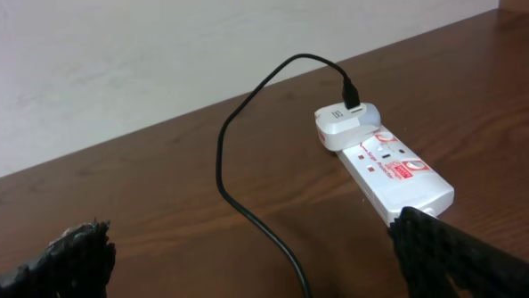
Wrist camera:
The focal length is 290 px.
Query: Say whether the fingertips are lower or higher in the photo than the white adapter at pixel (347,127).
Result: lower
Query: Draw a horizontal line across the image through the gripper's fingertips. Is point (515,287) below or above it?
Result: below
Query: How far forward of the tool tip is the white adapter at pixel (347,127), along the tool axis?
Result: roughly 8.9 inches
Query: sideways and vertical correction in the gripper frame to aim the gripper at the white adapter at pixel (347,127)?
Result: 4.6 inches to the right, 2.1 inches down
